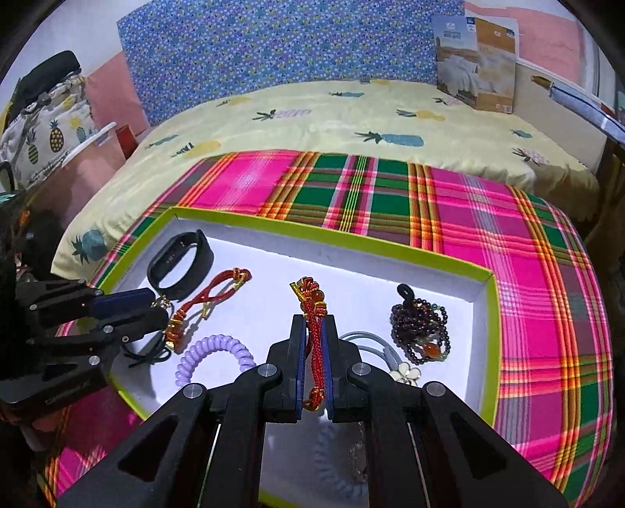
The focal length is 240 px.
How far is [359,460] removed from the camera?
8.8cm

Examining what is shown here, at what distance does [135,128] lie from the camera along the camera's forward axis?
97.0 centimetres

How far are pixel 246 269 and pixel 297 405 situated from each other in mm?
123

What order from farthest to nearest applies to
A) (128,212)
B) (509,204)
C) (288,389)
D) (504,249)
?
1. (128,212)
2. (509,204)
3. (504,249)
4. (288,389)

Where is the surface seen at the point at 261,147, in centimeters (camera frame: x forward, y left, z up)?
(51.9, 11.7, 27.3)

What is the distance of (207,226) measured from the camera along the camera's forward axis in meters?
0.203

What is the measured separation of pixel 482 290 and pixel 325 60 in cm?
133.2

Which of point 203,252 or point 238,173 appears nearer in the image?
point 203,252

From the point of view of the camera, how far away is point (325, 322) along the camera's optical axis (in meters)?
0.114

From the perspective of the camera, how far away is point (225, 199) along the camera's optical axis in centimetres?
25.6

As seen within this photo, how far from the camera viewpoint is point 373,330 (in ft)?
0.464

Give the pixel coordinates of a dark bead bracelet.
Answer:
(420, 330)

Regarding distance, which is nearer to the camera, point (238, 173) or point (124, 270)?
point (124, 270)

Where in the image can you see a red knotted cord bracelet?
(311, 312)

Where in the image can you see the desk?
(527, 273)

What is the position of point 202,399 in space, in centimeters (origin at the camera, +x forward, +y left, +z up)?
(6.1, 3.4, -4.3)

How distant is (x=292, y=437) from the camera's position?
4.07 inches

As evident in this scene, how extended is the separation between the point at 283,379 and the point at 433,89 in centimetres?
150.6

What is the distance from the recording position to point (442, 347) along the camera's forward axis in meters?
0.125

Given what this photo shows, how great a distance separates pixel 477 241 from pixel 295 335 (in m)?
0.181
